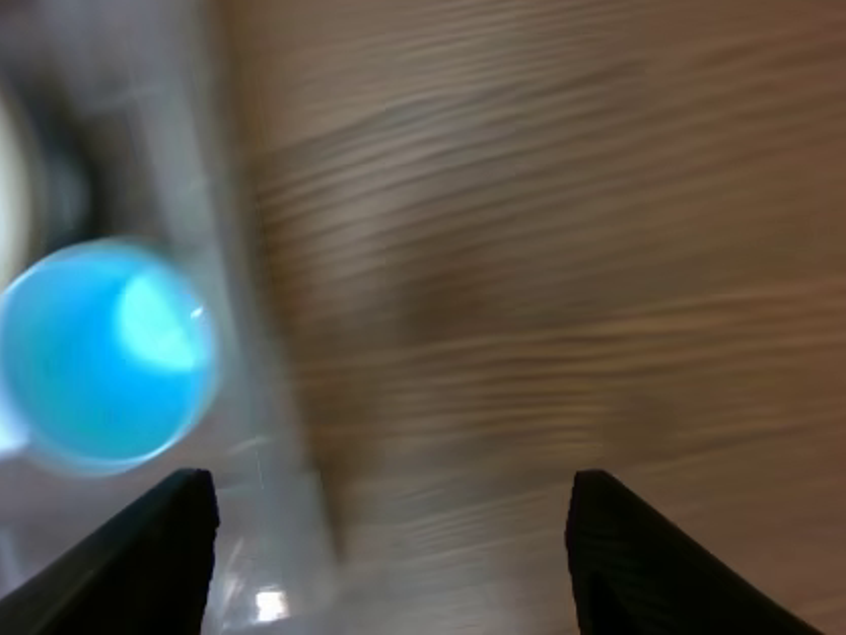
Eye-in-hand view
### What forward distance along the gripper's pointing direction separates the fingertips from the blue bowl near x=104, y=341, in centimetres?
15.6 centimetres

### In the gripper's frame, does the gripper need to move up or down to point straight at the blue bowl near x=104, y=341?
down

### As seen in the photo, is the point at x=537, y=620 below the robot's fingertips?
yes

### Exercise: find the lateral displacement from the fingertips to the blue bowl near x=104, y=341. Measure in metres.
left 0.112 metres

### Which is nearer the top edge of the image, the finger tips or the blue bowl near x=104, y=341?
the blue bowl near x=104, y=341

